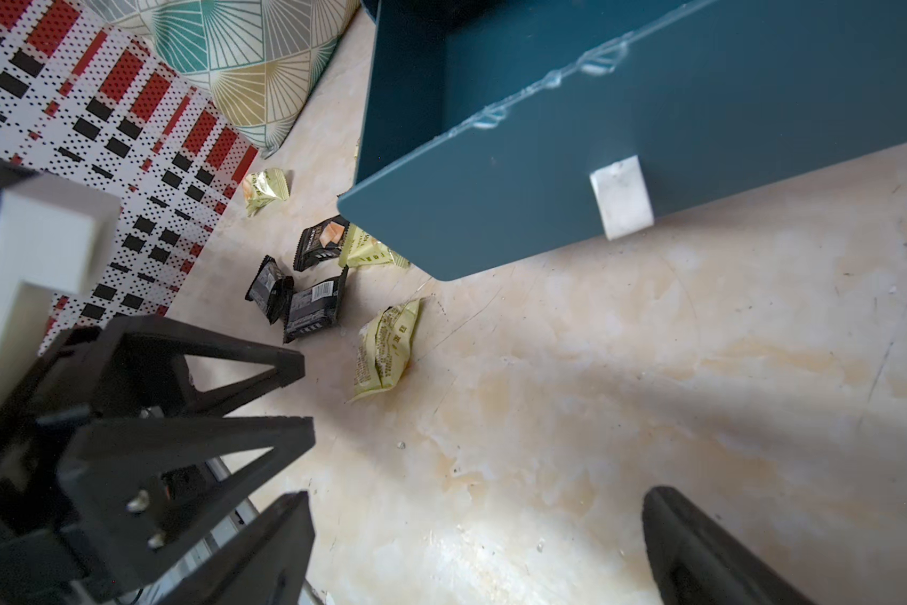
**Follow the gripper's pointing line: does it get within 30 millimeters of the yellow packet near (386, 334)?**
No.

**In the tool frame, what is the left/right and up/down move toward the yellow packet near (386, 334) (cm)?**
Left by 6.5 centimeters and down by 4.1 centimeters.

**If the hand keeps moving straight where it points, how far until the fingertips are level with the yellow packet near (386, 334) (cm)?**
16.6 centimeters.

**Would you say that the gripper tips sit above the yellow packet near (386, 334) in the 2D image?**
No.

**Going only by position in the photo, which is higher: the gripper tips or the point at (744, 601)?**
The gripper tips.

